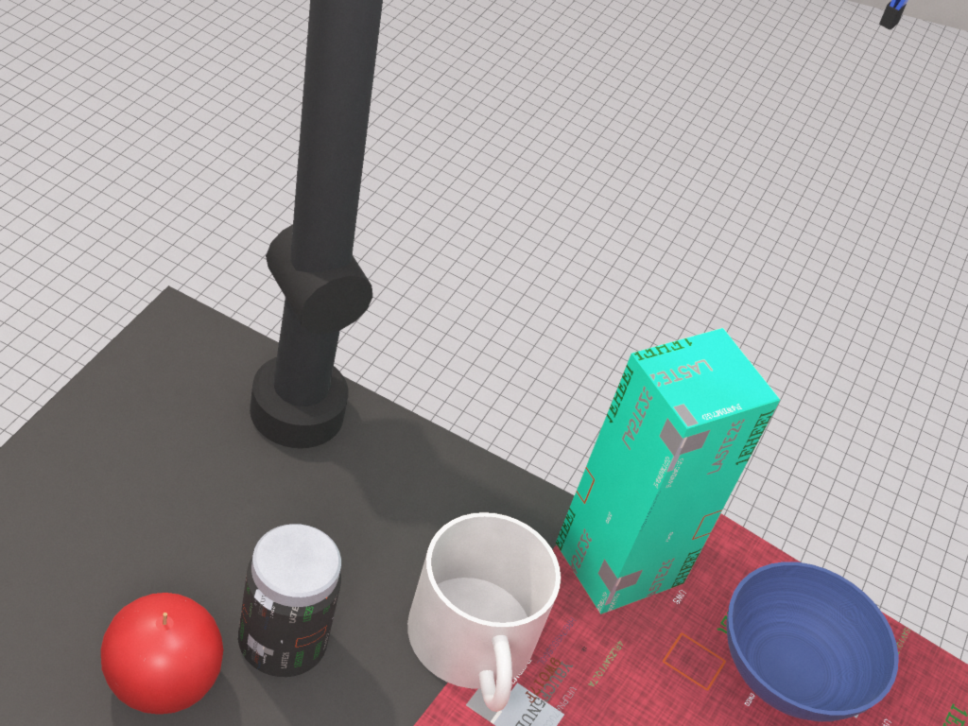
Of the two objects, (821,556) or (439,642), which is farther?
(821,556)

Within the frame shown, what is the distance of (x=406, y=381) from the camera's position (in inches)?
83.71

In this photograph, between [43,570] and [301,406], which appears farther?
[301,406]

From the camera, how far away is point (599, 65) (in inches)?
109.13

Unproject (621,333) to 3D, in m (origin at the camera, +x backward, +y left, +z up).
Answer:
(-2.286, -0.216, 0.047)

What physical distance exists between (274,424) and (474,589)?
0.193 m

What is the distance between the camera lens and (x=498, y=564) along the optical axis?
3.368 ft

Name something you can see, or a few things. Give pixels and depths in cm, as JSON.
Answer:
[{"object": "bowl", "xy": [810, 642], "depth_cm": 106.3}, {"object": "jar", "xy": [289, 600], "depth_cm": 89.9}]

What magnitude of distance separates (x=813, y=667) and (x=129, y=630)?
48.3 cm

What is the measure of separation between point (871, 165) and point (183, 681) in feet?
6.966

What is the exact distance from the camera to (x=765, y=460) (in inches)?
85.10

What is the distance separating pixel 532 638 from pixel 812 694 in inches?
8.58

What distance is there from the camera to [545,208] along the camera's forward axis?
2455 millimetres

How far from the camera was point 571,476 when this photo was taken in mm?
2066

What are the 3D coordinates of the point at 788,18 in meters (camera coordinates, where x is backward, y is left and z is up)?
(-3.026, -0.633, 0.716)

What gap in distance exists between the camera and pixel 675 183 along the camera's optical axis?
2571 millimetres

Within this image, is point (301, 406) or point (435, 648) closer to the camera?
point (435, 648)

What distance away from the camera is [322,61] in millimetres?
855
